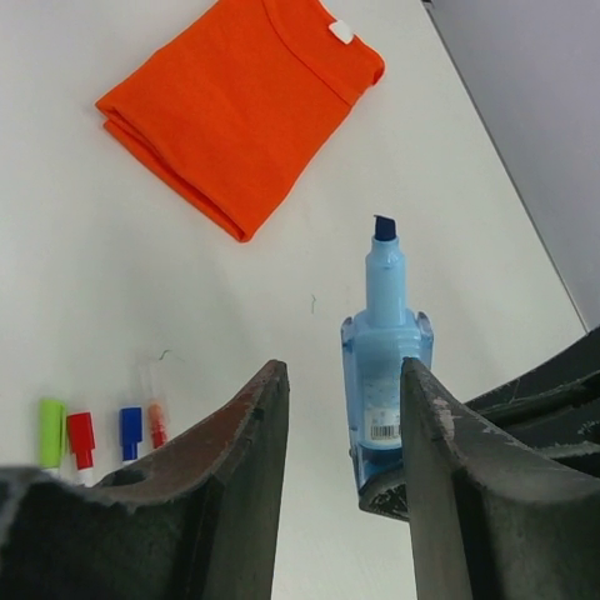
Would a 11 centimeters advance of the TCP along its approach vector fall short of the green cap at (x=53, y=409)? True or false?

False.

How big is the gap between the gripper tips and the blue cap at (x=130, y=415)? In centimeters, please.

About 24.6 centimeters.

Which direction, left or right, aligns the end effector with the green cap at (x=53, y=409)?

Left.

